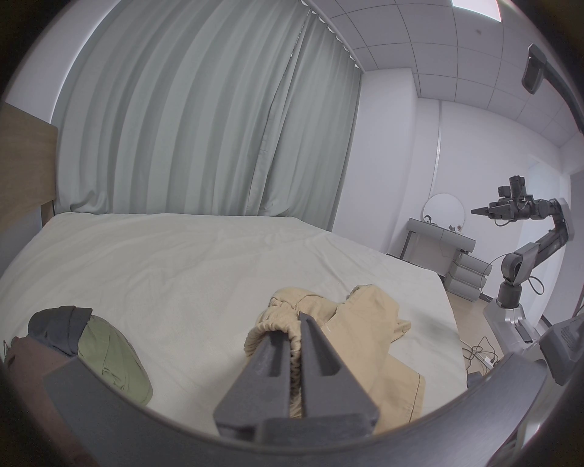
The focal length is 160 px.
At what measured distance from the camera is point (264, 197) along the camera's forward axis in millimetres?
1448

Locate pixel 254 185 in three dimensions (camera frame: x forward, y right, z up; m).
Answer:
(1.263, -0.310, 0.405)

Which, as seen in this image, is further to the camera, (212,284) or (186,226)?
(186,226)

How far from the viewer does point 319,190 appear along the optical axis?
1.847m

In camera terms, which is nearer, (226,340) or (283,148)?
(226,340)

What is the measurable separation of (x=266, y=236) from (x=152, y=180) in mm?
797

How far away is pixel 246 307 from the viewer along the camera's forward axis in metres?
0.326

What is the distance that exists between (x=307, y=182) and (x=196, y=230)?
127.9 centimetres

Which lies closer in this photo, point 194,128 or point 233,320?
point 233,320

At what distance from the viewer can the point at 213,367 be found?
0.178 meters

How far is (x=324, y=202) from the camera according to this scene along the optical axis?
2.012 m

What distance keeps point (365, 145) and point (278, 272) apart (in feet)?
7.242

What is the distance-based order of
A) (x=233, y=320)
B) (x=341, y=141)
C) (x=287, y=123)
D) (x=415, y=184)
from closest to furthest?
(x=233, y=320) → (x=287, y=123) → (x=341, y=141) → (x=415, y=184)

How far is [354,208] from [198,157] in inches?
74.77

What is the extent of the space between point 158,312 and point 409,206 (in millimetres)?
2867

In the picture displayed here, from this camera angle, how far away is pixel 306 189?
5.578 feet

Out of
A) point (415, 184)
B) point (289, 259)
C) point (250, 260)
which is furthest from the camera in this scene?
point (415, 184)

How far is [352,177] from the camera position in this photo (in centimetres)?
203.9

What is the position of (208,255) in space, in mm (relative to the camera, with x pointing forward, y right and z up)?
(505, -289, -74)

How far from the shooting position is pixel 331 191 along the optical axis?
6.661 feet

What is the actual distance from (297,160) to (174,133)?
1098mm

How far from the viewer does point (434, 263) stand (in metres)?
1.916

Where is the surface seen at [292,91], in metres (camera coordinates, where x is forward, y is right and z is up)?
(1.104, 0.006, 1.263)
